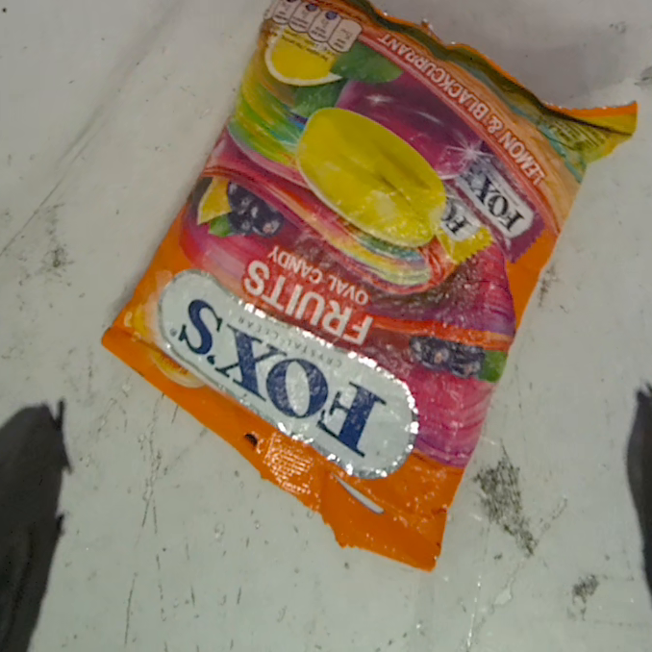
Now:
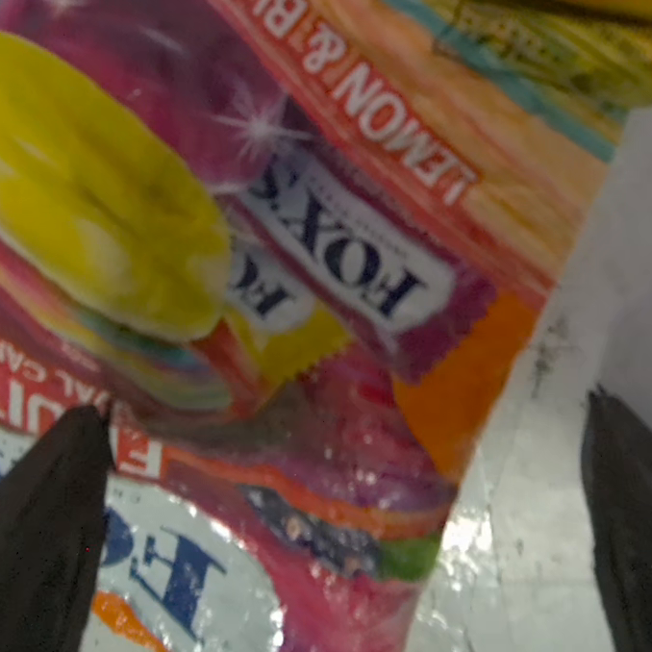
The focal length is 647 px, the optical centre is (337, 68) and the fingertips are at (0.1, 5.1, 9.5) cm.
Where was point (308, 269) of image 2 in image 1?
[479, 209]
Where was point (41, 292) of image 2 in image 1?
[340, 229]
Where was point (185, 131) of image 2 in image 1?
[434, 152]
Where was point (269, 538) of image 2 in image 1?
[420, 368]
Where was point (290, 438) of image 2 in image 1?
[449, 300]
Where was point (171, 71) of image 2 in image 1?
[431, 129]
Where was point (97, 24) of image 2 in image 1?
[395, 109]
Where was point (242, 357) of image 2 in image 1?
[441, 253]
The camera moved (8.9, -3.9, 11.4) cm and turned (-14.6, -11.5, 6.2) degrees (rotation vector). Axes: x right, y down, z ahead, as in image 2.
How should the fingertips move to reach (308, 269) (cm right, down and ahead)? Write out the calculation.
In image 1: (479, 209)
Lens distortion: small
Corrected for the turn = (479, 209) rotated by (14.6, 11.5, -6.2) degrees = (626, 21)
Parallax in x = 626 - 308 = 318 px
Pixels from centre = 626 - 337 = 289 px
Depth = (focal length * move right - pixels from centre * move ahead) / parallax = (647 * 8.9 - 289 * 11.4) / 318 = (5758.3 - 3294.6) / 318 = 2463.7 / 318 = 7.7 cm
Right of the camera: about -0.3 cm
Down from the camera: about 2.2 cm
Offset = (right, down, depth) - fingertips = (-0.3, 2.2, 7.7) - (0.1, 5.1, 9.5) = (-0.4, -2.9, -1.8) cm
Between the fingers? no
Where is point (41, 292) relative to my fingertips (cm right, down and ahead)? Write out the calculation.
In image 1: (340, 229)
Lens distortion: small
Corrected for the turn = (340, 229) rotated by (14.6, 11.5, -6.2) degrees = (479, 54)
Parallax in x = 479 - 41 = 438 px
Pixels from centre = 479 - 337 = 142 px
Depth = (focal length * move right - pixels from centre * move ahead) / parallax = (647 * 8.9 - 142 * 11.4) / 438 = (5758.3 - 1618.8) / 438 = 4139.5 / 438 = 9.5 cm
Right of the camera: about -4.3 cm
Down from the camera: about 3.1 cm
Offset = (right, down, depth) - fingertips = (-4.3, 3.1, 9.5) - (0.1, 5.1, 9.5) = (-4.4, -2.0, 0.0) cm
Between the fingers? no
